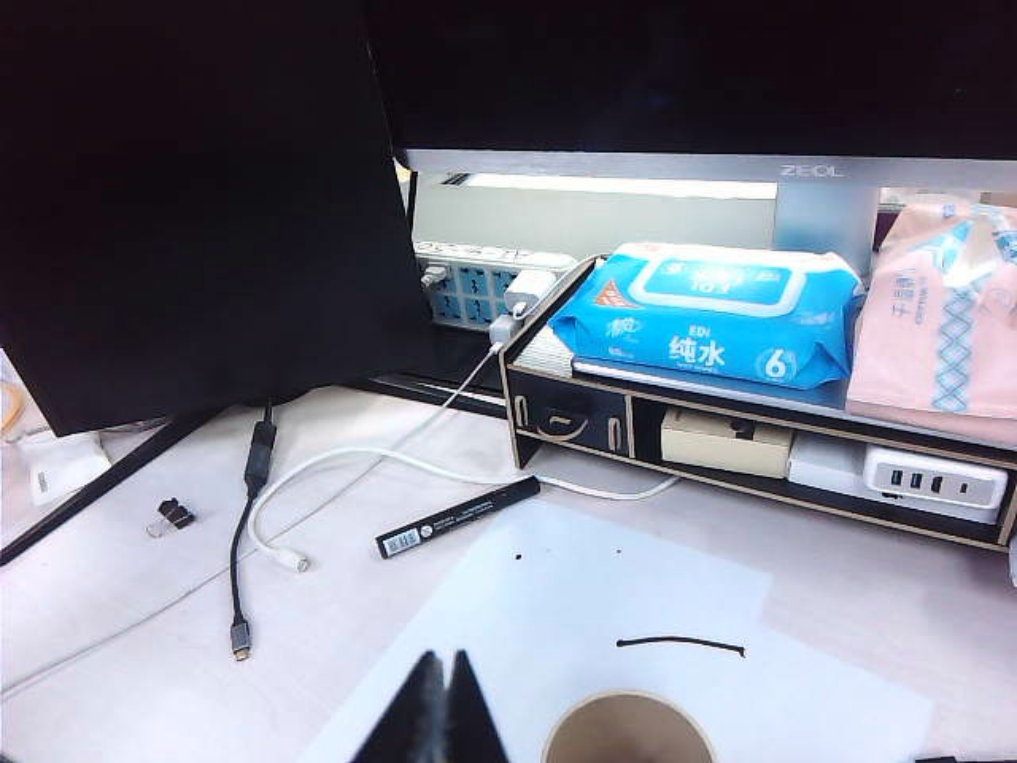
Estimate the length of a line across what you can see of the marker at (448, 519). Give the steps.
Physical size ~ 13.9 cm
Opposite edges: (378, 548), (538, 483)
Size in pixels = sqrt((538 - 378)**2 + (548 - 483)**2) = 173 px
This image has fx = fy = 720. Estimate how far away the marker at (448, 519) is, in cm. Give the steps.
Depth = focal length * physical size / size in pixels = 720 * 13.9 / 173 = 57.8 cm
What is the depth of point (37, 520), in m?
0.650
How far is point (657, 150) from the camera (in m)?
0.489
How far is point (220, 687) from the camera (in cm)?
48.1
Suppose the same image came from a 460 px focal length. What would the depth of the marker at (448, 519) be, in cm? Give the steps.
Depth = focal length * physical size / size in pixels = 460 * 13.9 / 173 = 37.0 cm
